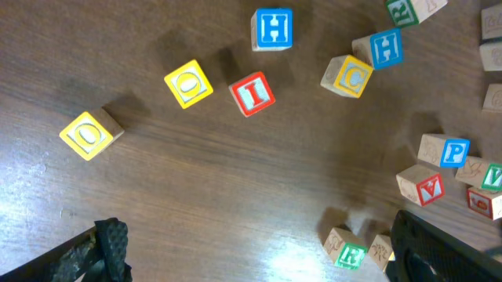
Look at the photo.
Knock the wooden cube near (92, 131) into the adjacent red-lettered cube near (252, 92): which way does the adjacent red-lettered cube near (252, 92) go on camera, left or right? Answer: right
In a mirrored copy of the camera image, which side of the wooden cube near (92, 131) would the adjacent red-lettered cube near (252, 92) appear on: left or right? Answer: left
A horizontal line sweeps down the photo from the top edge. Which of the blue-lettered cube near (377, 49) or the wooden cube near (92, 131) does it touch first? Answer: the blue-lettered cube
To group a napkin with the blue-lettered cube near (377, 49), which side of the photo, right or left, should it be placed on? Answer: right
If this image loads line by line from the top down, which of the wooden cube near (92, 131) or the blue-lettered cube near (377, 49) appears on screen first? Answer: the blue-lettered cube
